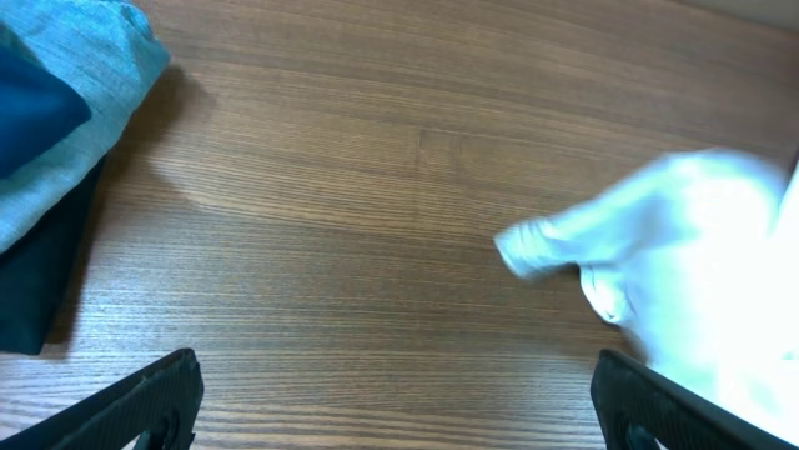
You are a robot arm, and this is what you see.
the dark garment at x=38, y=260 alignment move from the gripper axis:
left: 19.8 cm, then down: 4.2 cm
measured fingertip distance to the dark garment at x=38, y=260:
23.4 cm
